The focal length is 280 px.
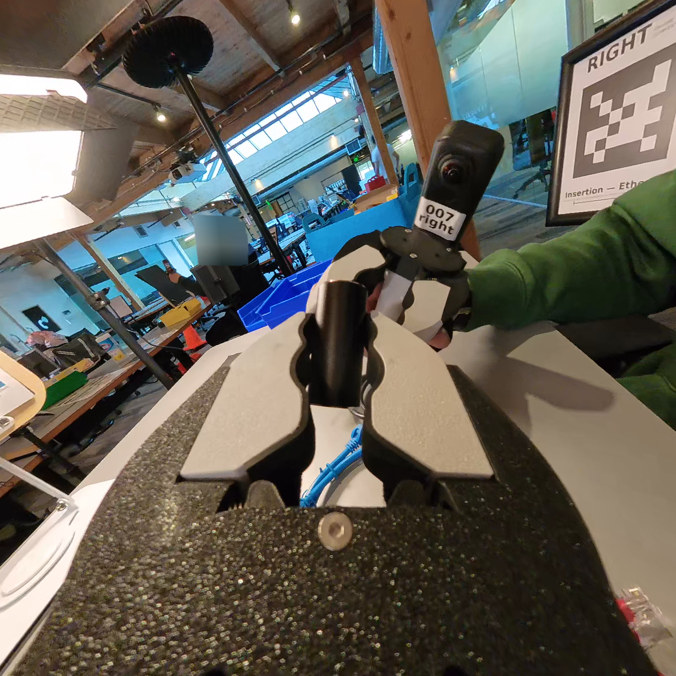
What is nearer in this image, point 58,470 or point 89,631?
point 89,631

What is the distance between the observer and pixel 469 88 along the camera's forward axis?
377.7 cm

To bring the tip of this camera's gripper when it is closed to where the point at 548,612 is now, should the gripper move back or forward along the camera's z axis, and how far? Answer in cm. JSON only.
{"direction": "back", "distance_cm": 10.3}

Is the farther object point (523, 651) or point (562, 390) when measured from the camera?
point (562, 390)

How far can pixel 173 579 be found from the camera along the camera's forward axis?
0.144 feet

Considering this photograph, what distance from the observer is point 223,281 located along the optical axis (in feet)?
6.81

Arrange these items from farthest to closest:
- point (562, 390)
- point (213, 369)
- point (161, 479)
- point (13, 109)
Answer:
point (213, 369), point (13, 109), point (562, 390), point (161, 479)

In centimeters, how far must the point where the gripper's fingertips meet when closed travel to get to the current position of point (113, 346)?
240.4

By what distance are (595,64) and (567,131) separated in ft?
0.32

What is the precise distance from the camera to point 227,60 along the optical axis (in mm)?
4353

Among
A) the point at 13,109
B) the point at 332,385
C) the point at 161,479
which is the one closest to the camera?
the point at 161,479

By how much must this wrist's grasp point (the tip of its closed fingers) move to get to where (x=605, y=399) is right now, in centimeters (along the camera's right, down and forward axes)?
(21.7, 6.0, 8.5)

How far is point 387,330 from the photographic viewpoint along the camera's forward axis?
11.2 centimetres

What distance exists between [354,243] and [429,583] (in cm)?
21.9

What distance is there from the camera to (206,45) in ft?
4.18

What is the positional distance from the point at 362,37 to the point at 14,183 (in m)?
6.27

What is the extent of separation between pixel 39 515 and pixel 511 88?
5.09 meters

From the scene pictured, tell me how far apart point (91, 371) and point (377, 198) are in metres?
2.46

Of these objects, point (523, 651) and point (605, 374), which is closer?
point (523, 651)

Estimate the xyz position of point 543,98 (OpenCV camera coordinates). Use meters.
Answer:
(1.878, -2.183, 2.588)

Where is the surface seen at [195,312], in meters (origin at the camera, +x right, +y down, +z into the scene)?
(-1.205, -0.213, 2.400)

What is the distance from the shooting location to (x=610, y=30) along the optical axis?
18.48 inches

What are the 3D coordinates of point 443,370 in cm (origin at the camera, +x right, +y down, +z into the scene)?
(3.4, 1.1, 9.1)

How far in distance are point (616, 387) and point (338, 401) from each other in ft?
0.85

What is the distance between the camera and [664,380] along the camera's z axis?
26.4 cm

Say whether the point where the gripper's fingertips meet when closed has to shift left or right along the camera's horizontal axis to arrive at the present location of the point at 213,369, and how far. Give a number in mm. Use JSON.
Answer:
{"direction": "left", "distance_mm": 304}

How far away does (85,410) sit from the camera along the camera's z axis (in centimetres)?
144.6
